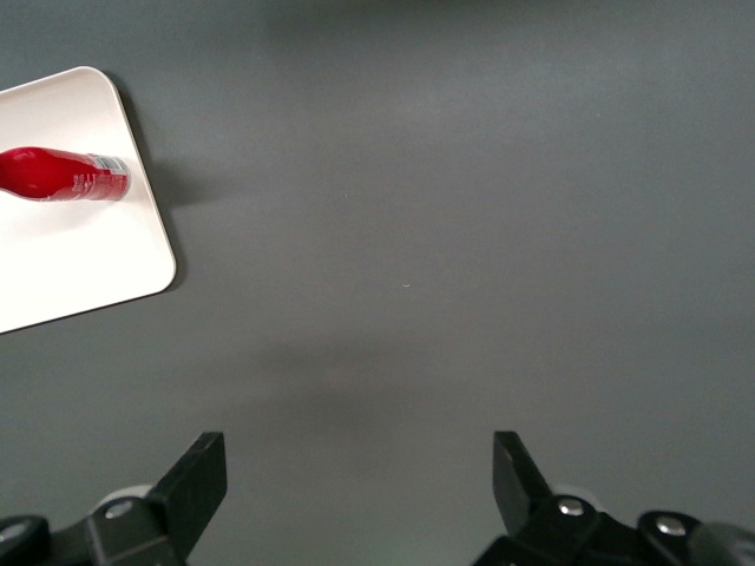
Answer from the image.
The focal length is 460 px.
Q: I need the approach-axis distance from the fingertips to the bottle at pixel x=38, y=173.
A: I'd say 27.7cm.
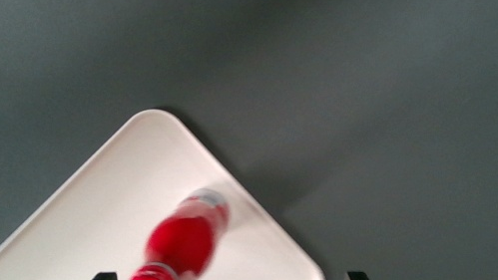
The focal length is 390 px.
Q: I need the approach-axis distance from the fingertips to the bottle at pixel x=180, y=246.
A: I'd say 10.5cm.
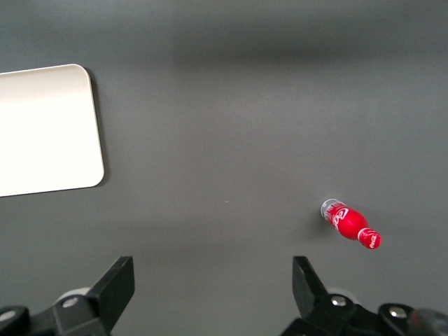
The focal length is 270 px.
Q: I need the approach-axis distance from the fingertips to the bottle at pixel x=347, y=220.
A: I'd say 30.9cm.
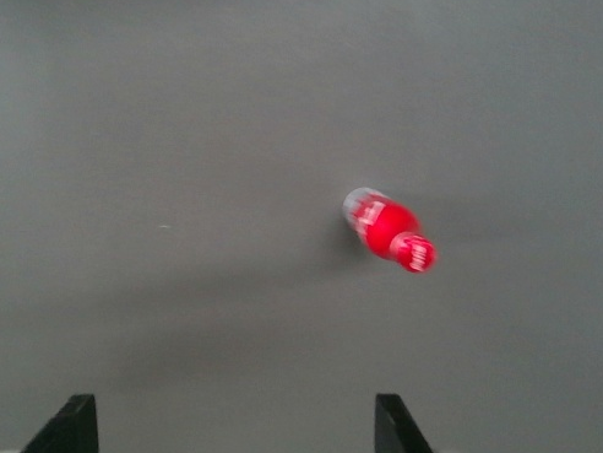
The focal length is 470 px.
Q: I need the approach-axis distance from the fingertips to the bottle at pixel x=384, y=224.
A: I'd say 26.7cm.
